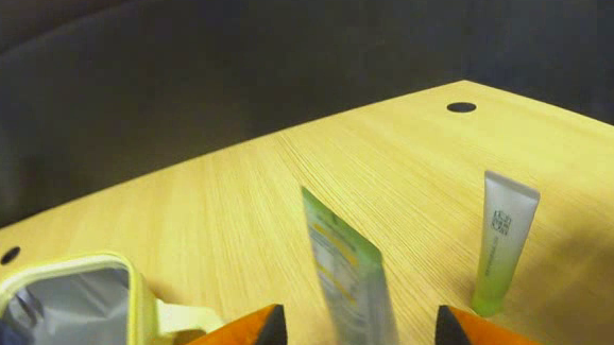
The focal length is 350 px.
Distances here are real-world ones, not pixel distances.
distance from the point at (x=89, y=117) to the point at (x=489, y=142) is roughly 62.9 centimetres
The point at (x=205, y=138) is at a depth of 57.6 centimetres.
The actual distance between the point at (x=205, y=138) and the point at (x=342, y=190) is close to 29.3 centimetres.
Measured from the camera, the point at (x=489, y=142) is 42.8 centimetres away.
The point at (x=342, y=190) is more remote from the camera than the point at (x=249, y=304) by 13.0 centimetres.
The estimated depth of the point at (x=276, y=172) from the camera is 48.4 centimetres.
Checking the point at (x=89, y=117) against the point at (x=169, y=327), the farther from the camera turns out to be the point at (x=89, y=117).
